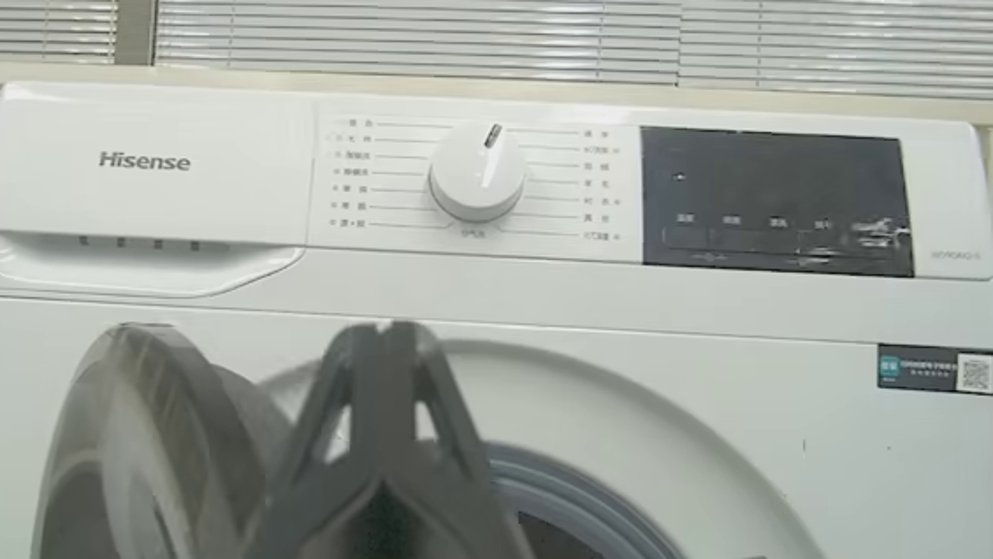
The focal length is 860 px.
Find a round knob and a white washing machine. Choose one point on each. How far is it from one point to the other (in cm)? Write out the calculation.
Round knob: pixel (475, 181), depth: about 47.5 cm
White washing machine: pixel (695, 278), depth: about 48.1 cm
Difference across the image: about 13.5 cm
Depth difference = 48.1 - 47.5 = 0.6 cm
Total distance = sqrt(difference across the image^2 + depth difference^2) = sqrt(13.5^2 + 0.6^2) = 13.5 cm
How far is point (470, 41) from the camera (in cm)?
149.6
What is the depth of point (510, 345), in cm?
48.8
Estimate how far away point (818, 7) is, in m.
1.45
